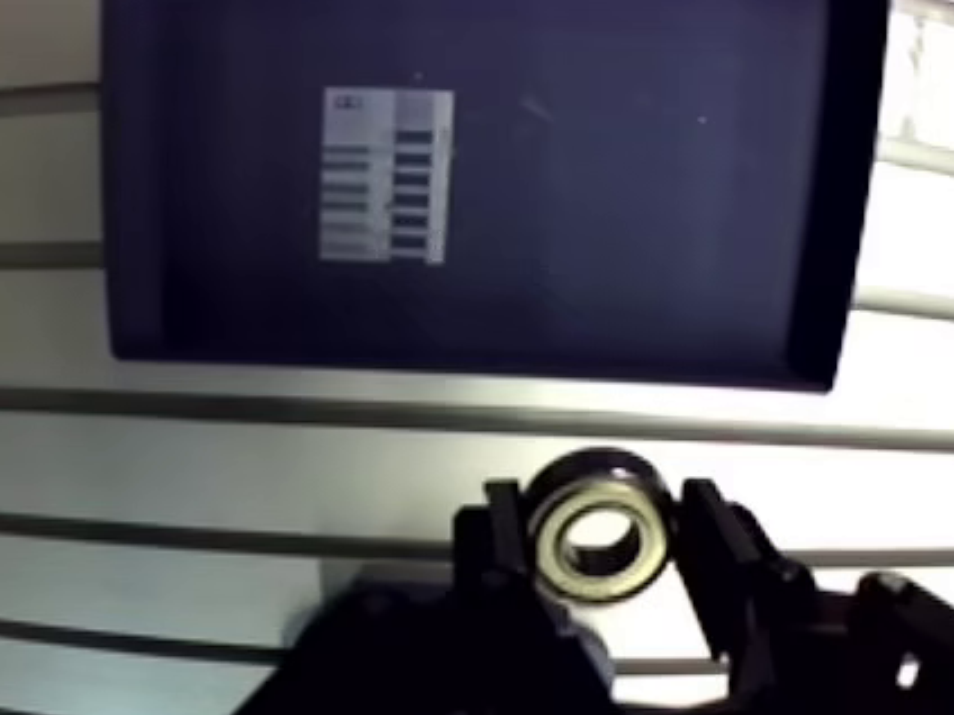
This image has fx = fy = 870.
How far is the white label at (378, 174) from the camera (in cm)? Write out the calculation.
Physical size ≈ 3.5 cm
Opposite edges: (322, 172), (448, 178)
Apparent size = √((448 − 322)² + (178 − 172)²) = 126 px
Distance = focal length × physical size ÷ apparent size = 870 × 3.5 ÷ 126 = 24.2 cm
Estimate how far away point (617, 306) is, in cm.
25.3
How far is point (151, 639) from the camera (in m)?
0.313
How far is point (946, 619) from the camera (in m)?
0.119
